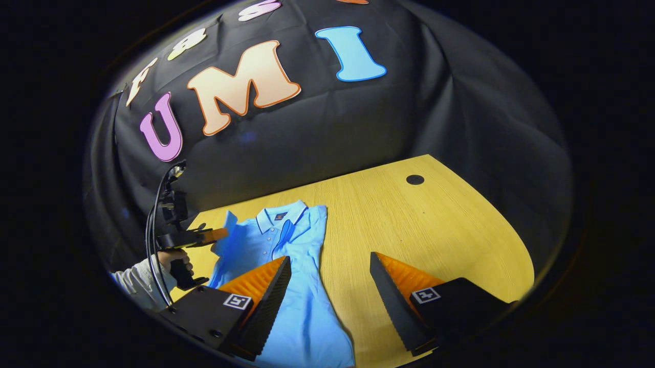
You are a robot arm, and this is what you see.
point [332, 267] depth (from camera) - 0.282 meters
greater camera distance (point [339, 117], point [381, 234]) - point [339, 117]
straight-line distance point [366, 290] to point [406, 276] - 0.181 meters
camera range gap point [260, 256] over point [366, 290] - 0.118 meters
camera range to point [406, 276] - 0.090 meters
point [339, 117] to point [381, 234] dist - 0.392 meters
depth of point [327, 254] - 0.313 meters
